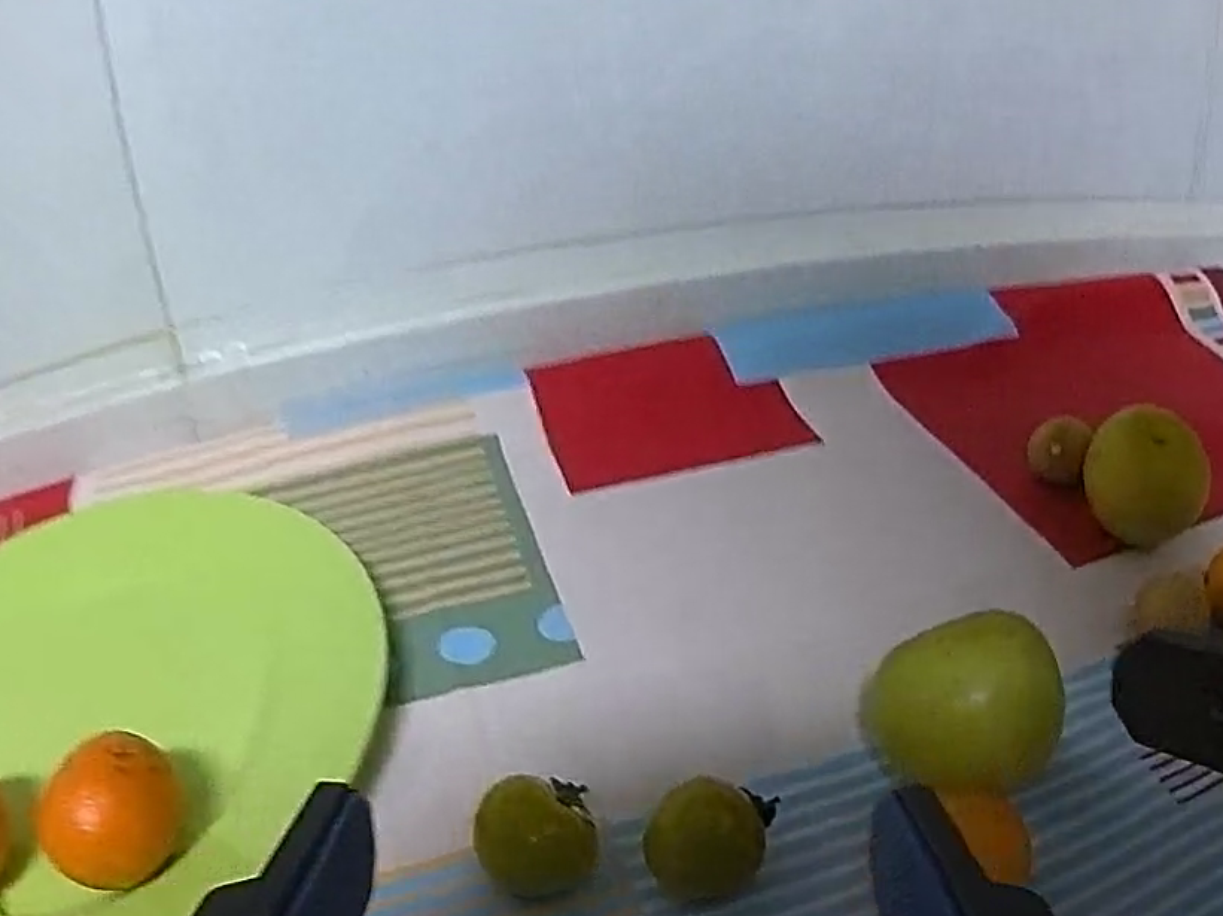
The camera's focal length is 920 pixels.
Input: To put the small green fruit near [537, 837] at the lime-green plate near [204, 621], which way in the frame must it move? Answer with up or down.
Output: up
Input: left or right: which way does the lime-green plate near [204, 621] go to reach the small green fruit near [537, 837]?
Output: right
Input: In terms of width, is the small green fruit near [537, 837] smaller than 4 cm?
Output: yes
